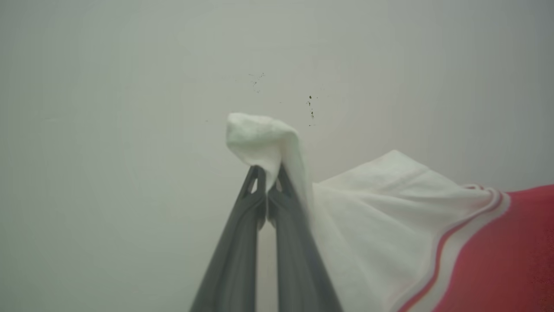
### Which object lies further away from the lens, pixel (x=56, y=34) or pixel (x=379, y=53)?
pixel (x=379, y=53)

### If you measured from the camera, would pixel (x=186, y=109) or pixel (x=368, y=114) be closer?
pixel (x=186, y=109)

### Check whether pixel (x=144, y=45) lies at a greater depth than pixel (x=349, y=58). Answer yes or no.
no

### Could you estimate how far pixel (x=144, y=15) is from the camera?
0.351 m

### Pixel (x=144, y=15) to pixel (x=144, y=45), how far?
0.053 m

